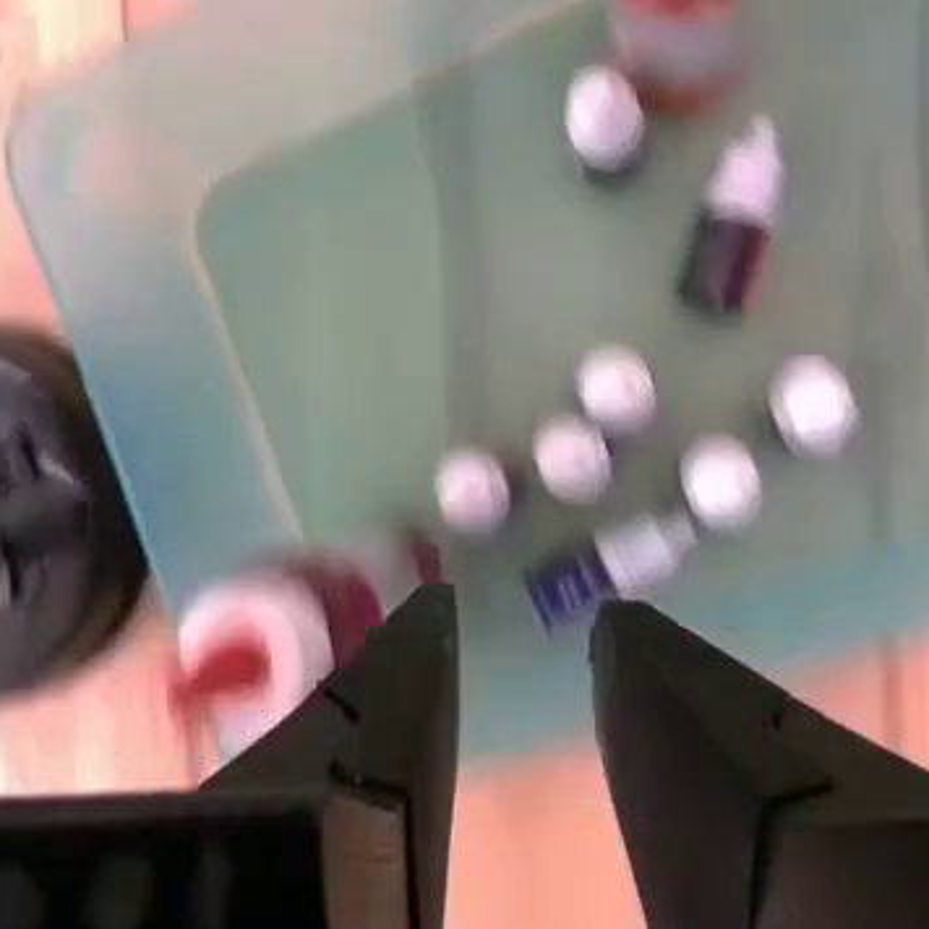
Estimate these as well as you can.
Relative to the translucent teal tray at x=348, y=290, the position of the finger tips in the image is lower.
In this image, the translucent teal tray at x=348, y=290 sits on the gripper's left.
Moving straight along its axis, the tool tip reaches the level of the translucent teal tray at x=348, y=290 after 0.16 m.
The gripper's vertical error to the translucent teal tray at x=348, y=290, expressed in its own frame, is 0.02 m up.
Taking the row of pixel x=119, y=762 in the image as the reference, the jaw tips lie above it.
